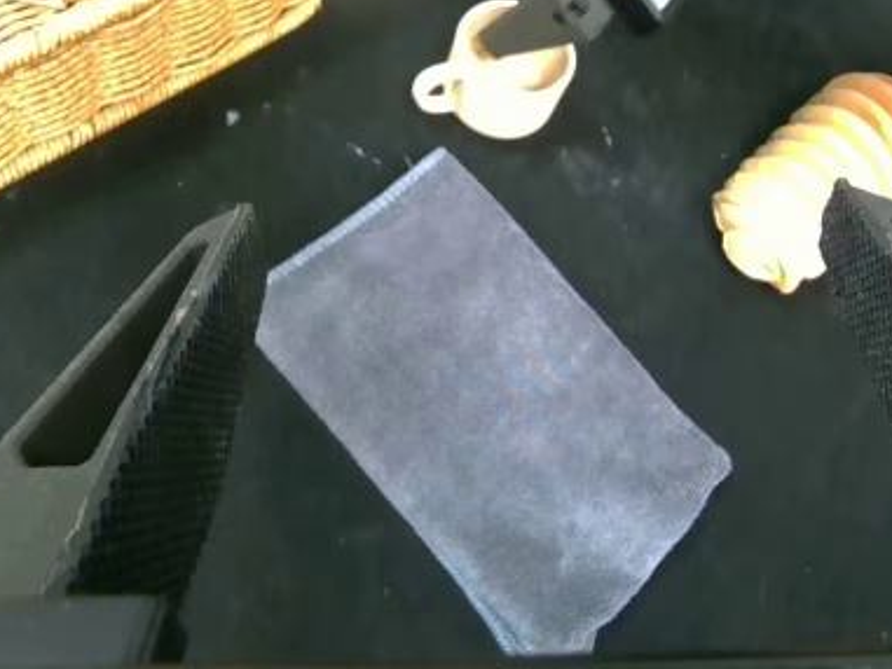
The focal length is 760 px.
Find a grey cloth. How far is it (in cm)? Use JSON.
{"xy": [520, 438], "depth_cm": 28.5}
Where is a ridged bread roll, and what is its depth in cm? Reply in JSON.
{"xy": [853, 139], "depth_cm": 36.5}
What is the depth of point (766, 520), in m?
0.306
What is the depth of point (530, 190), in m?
0.347
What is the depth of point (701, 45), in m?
0.414
